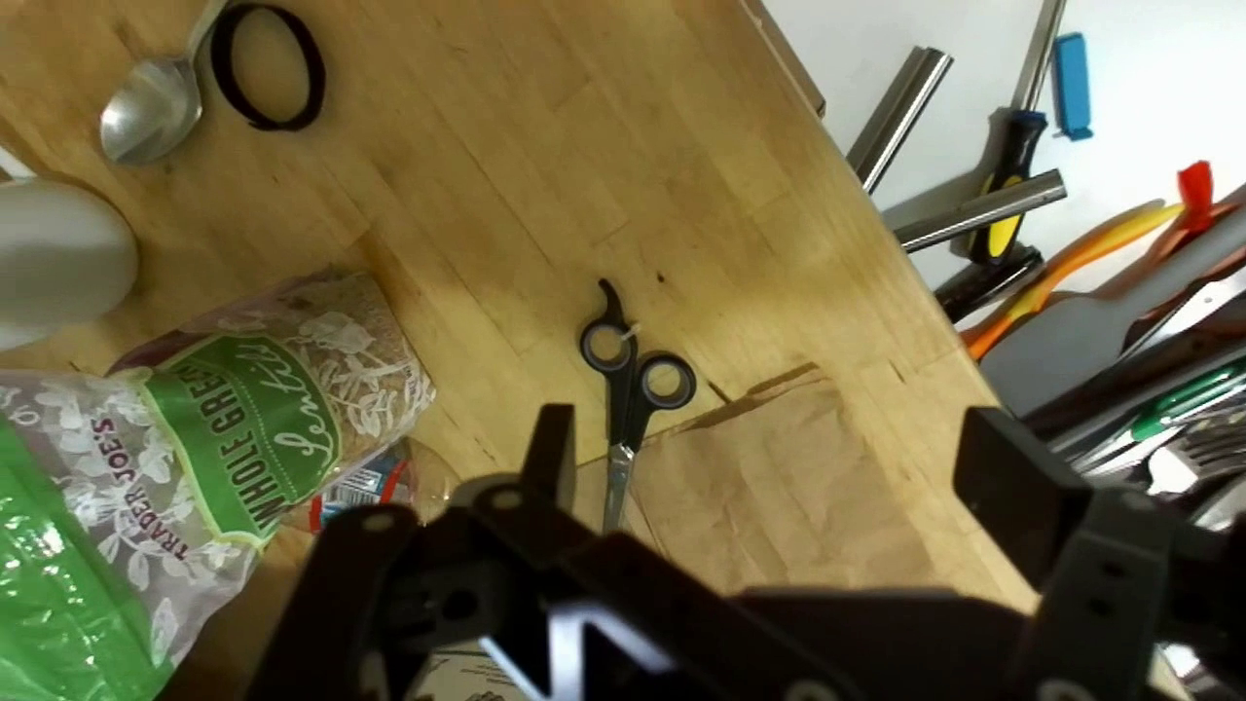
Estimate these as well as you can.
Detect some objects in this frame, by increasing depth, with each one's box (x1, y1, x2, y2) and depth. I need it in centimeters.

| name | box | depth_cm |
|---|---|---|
| green lentil bag | [0, 273, 434, 701] | 24.5 |
| black rubber band | [210, 3, 326, 131] | 34.9 |
| brown paper bag | [574, 367, 937, 593] | 35.4 |
| black scissors | [580, 279, 696, 532] | 35.9 |
| metal spoon | [99, 0, 229, 165] | 35.9 |
| white round container | [0, 153, 137, 350] | 37.2 |
| clear plastic bottle | [283, 439, 459, 534] | 38.4 |
| metal tube | [895, 169, 1067, 253] | 41.2 |
| metal tube | [1021, 0, 1066, 111] | 42.5 |
| blue plastic clip | [1054, 33, 1093, 141] | 42.7 |
| screwdriver | [969, 0, 1066, 265] | 44.8 |
| metal tube | [849, 48, 953, 194] | 45.9 |
| orange handled utensil | [968, 203, 1185, 359] | 46.9 |
| gray spatula | [980, 208, 1246, 417] | 47.1 |

